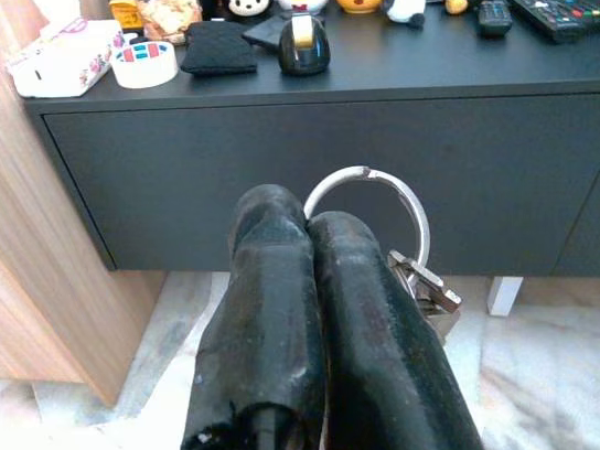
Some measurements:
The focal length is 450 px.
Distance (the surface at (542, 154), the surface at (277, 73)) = 38.1 cm
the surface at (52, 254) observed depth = 68.2 cm
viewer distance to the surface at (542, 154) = 61.4 cm
